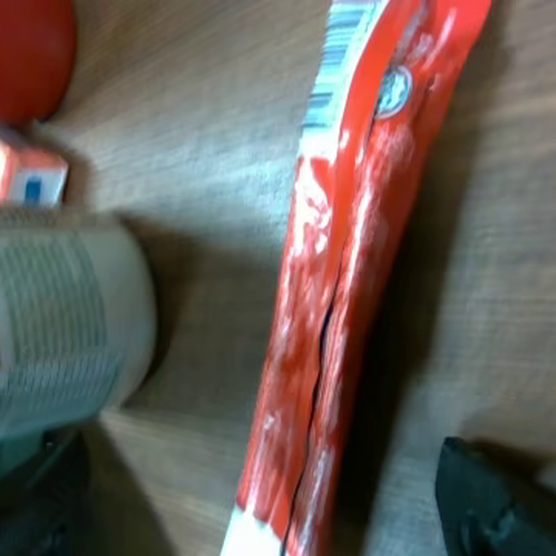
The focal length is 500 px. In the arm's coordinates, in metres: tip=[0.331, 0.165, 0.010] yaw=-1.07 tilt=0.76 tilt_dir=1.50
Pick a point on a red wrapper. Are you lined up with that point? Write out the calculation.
Red wrapper: pixel (397, 44)
Spot straight below the gripper: (296, 443)
Error right in the picture: about 0.020 m
Error up in the picture: about 0.077 m
Picture right, in the arm's axes = (cos(yaw), sin(yaw)) = (cos(-1.07), sin(-1.07)) = (0.480, -0.877)
Picture up, in the arm's axes = (-sin(yaw), cos(yaw)) = (0.877, 0.480)
Move = error right * picture right + error up * picture up = 0.020 * (0.480, -0.877) + 0.077 * (0.877, 0.480) = (0.077, 0.019) m
Goal = tip + move = (0.331, 0.165) + (0.077, 0.019) = (0.408, 0.184) m
Distance to move = sqrt(0.077^2 + 0.019^2) = 0.079 m
Lined up (within 0.02 m)? 0.079 >= 0.02, so no
